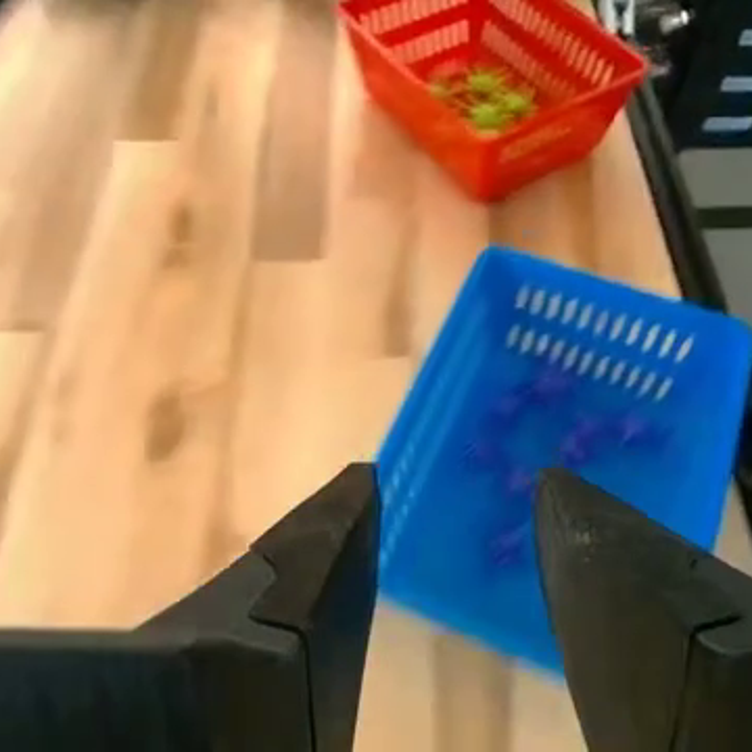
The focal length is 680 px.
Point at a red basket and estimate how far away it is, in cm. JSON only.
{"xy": [533, 147], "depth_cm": 36.2}
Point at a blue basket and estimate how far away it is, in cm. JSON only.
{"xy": [606, 345], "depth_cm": 29.8}
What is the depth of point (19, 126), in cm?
43.2
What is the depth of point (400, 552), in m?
0.273
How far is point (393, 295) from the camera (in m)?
0.350
